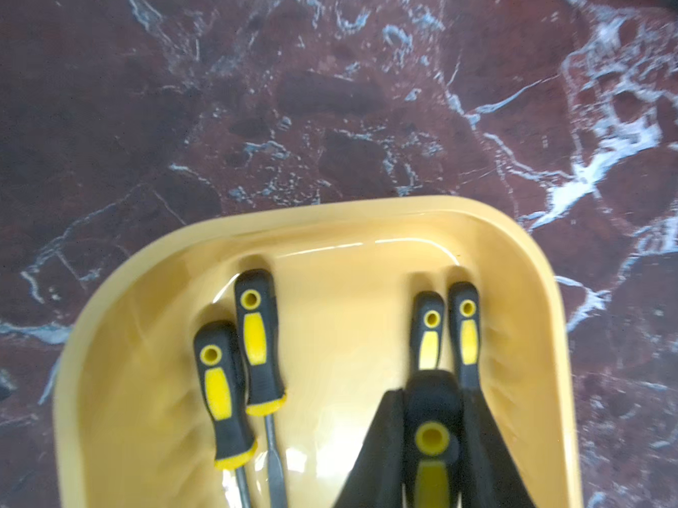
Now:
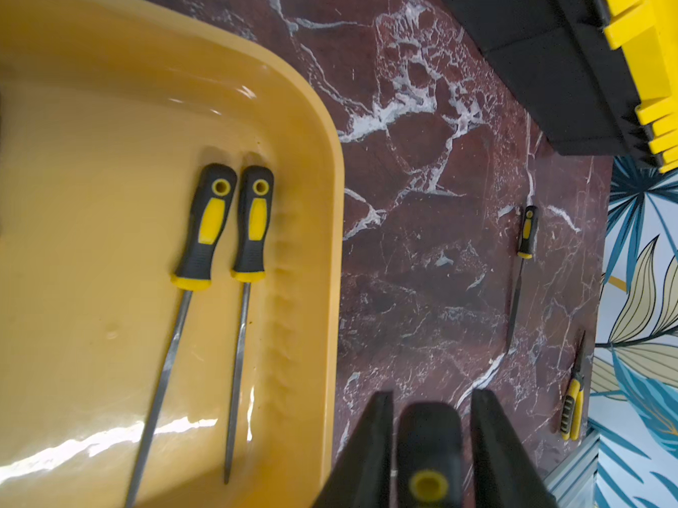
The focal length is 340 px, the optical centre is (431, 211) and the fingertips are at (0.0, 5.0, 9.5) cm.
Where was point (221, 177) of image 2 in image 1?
[430, 308]
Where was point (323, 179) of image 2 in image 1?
[530, 295]
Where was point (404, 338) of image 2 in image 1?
[658, 448]
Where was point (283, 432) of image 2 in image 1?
out of view
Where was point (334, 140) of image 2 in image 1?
[536, 256]
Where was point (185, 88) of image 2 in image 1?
[387, 229]
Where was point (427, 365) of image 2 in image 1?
out of view
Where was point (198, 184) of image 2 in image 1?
[412, 315]
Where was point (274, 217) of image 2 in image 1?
[485, 333]
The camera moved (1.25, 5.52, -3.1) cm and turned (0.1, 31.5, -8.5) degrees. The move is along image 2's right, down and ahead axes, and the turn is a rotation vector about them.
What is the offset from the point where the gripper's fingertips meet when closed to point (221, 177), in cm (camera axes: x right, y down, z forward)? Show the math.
Same point in image 1: (430, 308)
Lens distortion: small
Corrected for the turn = (430, 308) rotated by (-0.1, -31.5, 8.5) degrees = (203, 310)
Parallax in y = 310 - 177 = 133 px
Pixels from centre = 310 - 211 = 99 px
Depth = (focal length * move down - pixels from centre * move ahead) / parallax = (340 * 5.52 - 99 * (-3.1)) / 133 = (1876.8 - (-306.9)) / 133 = 2183.7 / 133 = 16.4 cm
Right of the camera = (x - centre x) * depth / focal length = (221 - 431) * 16.4 / 340 = -10.1 cm
Down from the camera = (y - centre y) * depth / focal length = (177 - 211) * 16.4 / 340 = -1.6 cm
From the fingertips = (right, down, depth) - fingertips = (-10.1, -1.6, 16.4) - (0.0, 5.0, 9.5) = (-10.1, -6.6, 6.9) cm
If I closed now, would that point be between the fingertips? no
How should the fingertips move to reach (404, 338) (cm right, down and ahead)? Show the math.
Same point in image 1: (658, 448)
Lens distortion: small
Corrected for the turn = (658, 448) rotated by (-0.1, -31.5, 8.5) degrees = (415, 427)
Parallax in y = 427 - 338 = 89 px
Pixels from centre = 427 - 211 = 216 px
Depth = (focal length * move down - pixels from centre * move ahead) / parallax = (340 * 5.52 - 216 * (-3.1)) / 89 = (1876.8 - (-669.6)) / 89 = 2546.4 / 89 = 28.6 cm
Right of the camera ~ -2.2 cm
Down from the camera ~ 10.1 cm
From the fingertips = (right, down, depth) - fingertips = (-2.2, 10.1, 28.6) - (0.0, 5.0, 9.5) = (-2.2, 5.1, 19.1) cm
If I closed now, would that point be between the fingertips? no
